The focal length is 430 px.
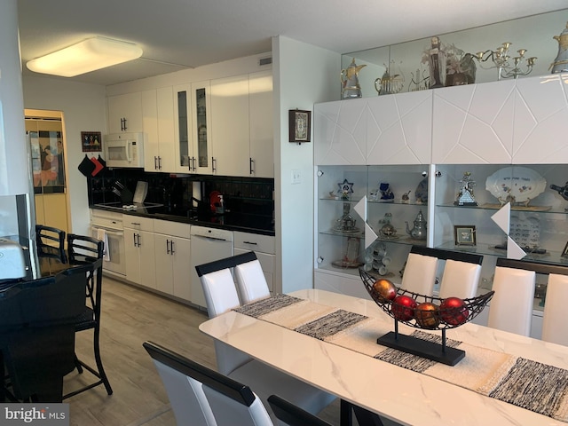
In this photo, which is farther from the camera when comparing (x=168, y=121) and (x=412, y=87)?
(x=168, y=121)

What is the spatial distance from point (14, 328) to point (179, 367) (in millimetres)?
1410

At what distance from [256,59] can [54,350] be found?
2.82 meters

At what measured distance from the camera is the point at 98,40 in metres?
3.40

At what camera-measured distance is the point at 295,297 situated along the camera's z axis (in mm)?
2371

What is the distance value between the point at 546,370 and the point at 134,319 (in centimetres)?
358

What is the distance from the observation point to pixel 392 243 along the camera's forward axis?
143 inches

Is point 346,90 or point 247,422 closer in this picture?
point 247,422

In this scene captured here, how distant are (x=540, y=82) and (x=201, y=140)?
3.09 meters

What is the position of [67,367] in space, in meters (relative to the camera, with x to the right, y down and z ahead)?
(-1.22, 0.87, 2.44)

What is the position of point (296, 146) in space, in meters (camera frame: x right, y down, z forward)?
(0.11, -0.56, 3.64)

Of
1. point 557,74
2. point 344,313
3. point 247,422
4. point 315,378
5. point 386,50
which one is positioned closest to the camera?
point 247,422

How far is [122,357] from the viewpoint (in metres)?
3.36

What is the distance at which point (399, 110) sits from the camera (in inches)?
129

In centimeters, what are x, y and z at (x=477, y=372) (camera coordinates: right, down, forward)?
(68, 56, 152)

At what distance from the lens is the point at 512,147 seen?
2805mm

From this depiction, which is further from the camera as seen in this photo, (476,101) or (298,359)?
(476,101)

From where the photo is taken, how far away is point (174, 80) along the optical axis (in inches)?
187

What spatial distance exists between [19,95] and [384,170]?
8.64ft

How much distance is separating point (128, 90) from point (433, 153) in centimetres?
388

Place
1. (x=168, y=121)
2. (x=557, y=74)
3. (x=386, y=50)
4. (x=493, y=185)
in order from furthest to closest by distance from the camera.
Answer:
1. (x=168, y=121)
2. (x=386, y=50)
3. (x=493, y=185)
4. (x=557, y=74)

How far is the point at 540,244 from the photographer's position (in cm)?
299

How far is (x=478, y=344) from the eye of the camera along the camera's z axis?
1763mm
